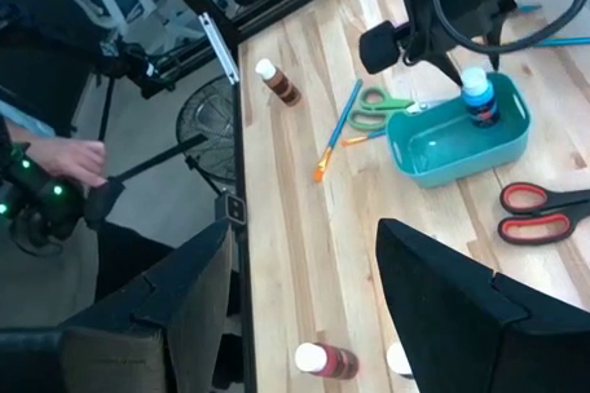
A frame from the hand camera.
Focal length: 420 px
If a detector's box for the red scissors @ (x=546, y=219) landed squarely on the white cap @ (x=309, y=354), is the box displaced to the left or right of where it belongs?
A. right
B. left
B. left
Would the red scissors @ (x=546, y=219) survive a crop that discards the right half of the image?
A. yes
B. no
B. no
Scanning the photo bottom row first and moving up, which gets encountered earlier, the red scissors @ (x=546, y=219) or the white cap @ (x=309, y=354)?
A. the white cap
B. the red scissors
A. the white cap
